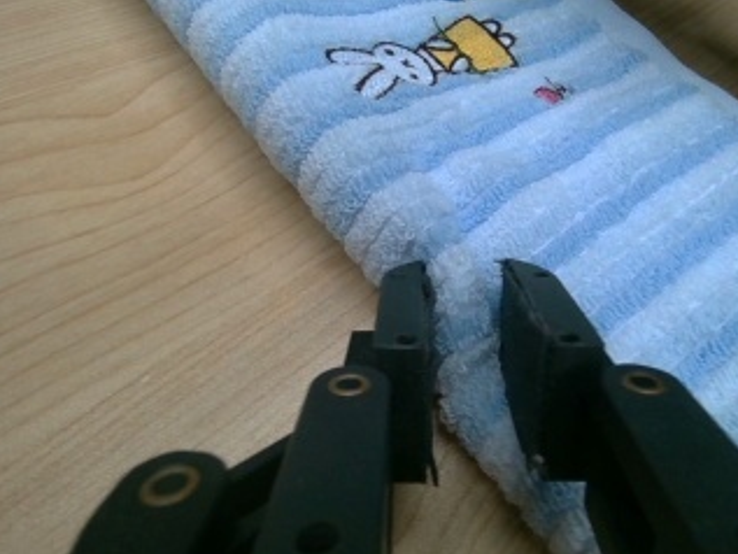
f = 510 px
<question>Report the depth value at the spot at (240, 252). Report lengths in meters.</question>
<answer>0.122</answer>
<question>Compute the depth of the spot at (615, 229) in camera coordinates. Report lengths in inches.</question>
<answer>4.0</answer>
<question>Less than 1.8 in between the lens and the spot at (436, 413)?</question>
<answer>No.</answer>
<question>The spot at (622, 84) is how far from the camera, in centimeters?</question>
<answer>13.5</answer>
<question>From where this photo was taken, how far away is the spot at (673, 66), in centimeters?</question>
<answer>14.3</answer>
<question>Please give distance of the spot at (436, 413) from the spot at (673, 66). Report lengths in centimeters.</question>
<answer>12.9</answer>
